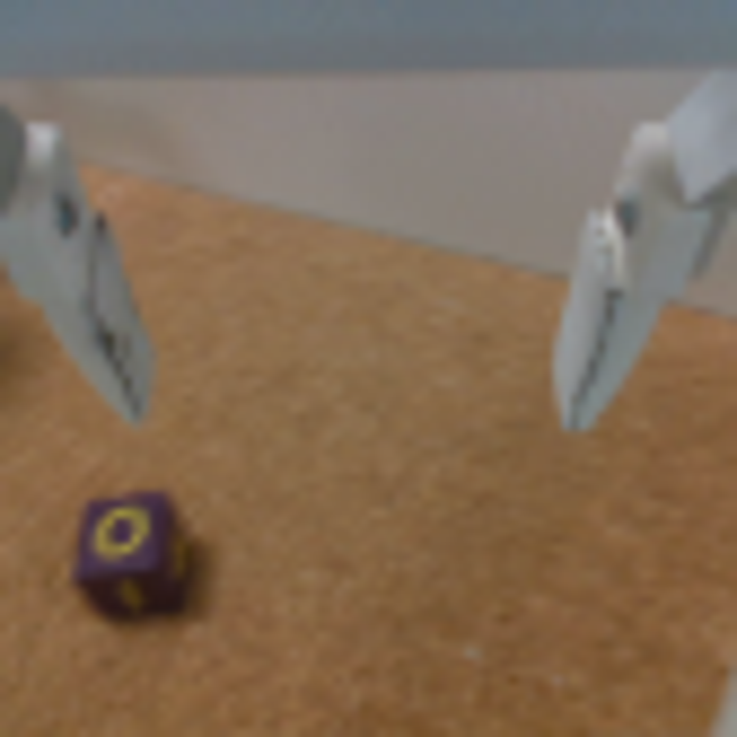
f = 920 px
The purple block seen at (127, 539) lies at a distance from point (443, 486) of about 12.8 centimetres.
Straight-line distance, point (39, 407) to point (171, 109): 18.9 centimetres.
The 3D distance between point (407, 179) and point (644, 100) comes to 12.4 centimetres.
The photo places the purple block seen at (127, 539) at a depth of 35.9 centimetres.
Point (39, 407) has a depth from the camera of 44.8 centimetres.
